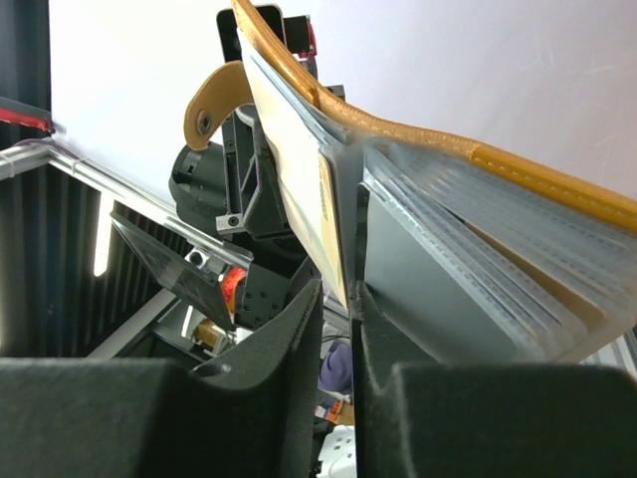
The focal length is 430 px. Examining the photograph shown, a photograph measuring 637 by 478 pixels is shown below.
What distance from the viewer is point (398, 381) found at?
3.4 cm

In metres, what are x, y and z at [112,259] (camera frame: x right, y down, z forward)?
(-1.726, 0.173, 3.764)

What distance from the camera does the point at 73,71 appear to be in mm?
734

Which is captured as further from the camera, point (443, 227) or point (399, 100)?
point (399, 100)

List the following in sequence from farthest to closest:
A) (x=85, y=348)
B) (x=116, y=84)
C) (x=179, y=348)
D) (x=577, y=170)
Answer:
(x=179, y=348), (x=85, y=348), (x=116, y=84), (x=577, y=170)

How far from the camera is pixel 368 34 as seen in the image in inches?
21.55

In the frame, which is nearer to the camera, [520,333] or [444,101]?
[520,333]

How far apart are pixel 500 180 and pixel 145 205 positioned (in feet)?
2.615

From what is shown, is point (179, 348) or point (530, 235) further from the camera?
point (179, 348)

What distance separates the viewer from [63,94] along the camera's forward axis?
2.516ft

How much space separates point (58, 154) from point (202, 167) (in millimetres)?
631

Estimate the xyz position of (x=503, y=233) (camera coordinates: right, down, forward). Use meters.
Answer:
(0.043, -0.001, 0.097)

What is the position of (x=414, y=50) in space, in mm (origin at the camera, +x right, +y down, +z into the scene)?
(124, -242, 537)

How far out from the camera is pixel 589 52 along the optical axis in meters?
0.468

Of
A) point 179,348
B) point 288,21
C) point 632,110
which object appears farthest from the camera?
point 179,348

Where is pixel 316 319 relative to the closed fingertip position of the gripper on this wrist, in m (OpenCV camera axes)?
(-0.007, 0.004, -0.026)

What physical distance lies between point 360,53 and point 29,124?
631mm

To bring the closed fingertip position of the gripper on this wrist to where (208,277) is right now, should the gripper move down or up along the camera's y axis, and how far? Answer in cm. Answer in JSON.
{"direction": "down", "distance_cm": 3.9}

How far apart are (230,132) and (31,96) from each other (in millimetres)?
2565

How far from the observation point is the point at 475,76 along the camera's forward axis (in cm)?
52.6

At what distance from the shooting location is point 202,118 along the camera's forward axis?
242mm

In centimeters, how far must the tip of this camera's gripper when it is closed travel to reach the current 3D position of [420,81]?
48.0

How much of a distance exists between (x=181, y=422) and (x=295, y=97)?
0.110m

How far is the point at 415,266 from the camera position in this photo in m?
0.118

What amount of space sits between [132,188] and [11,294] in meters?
2.707

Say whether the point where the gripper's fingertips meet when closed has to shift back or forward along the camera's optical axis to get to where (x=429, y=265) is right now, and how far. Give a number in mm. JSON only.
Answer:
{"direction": "back", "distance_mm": 36}

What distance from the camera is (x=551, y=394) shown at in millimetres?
31
